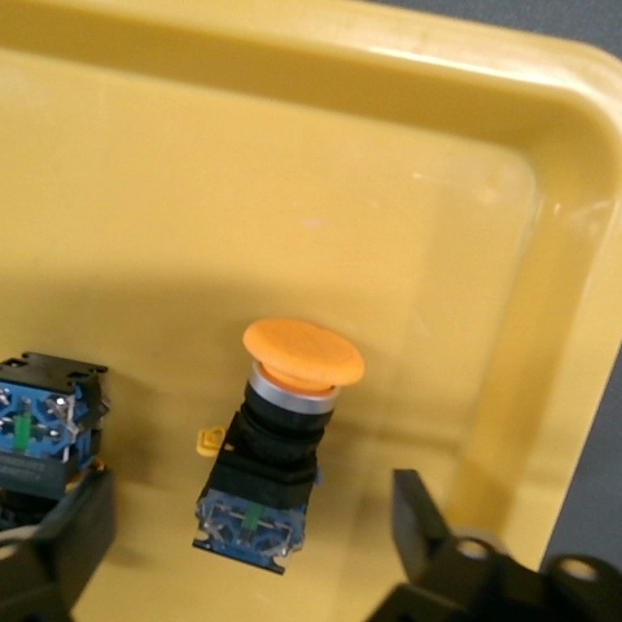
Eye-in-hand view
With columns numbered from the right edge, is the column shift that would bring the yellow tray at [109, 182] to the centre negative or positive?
negative
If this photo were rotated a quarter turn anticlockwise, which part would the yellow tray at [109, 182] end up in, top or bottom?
bottom
